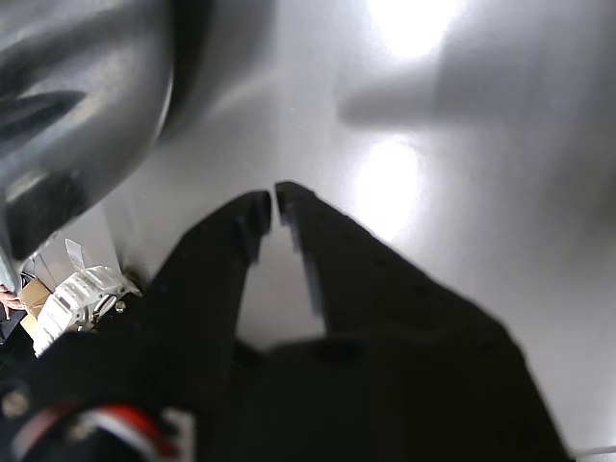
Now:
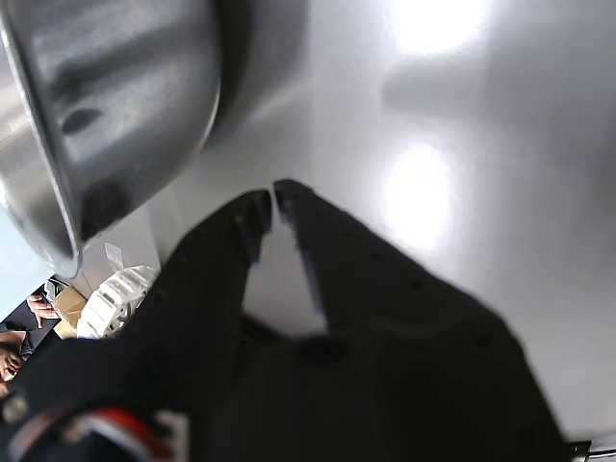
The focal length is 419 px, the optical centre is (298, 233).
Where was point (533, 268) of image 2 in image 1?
[528, 290]
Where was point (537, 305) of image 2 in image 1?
[529, 329]
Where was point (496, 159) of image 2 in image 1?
[494, 168]
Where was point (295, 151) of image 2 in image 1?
[258, 150]
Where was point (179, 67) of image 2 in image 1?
[123, 55]
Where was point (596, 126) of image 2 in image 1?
[614, 137]
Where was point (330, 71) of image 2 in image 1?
[300, 59]
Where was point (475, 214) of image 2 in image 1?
[466, 229]
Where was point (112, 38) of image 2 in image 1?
[42, 22]
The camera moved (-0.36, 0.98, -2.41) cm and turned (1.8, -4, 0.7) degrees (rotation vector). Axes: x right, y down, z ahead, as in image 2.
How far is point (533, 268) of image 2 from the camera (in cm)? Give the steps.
Same point in image 1: (528, 290)
Lens distortion: too large to triangulate
Depth by eye ≈ 15.3 cm
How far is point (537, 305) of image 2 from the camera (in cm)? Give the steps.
Same point in image 1: (529, 329)
Lens distortion: too large to triangulate
Depth by eye ≈ 16.2 cm
